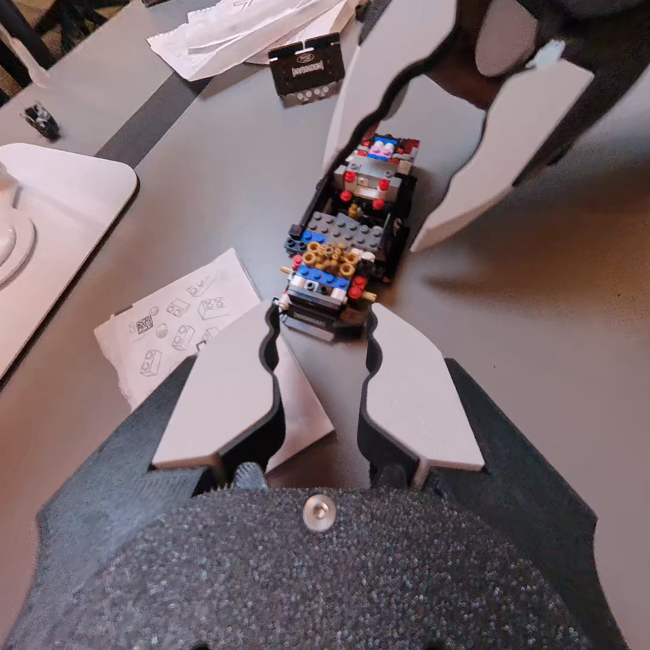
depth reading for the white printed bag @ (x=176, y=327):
18 cm
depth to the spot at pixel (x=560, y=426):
15 cm
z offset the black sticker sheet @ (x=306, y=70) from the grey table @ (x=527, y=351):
8 cm
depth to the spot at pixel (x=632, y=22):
9 cm
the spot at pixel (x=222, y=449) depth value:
6 cm
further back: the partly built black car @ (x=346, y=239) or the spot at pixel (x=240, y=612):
The partly built black car @ (x=346, y=239)
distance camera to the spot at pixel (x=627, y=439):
14 cm
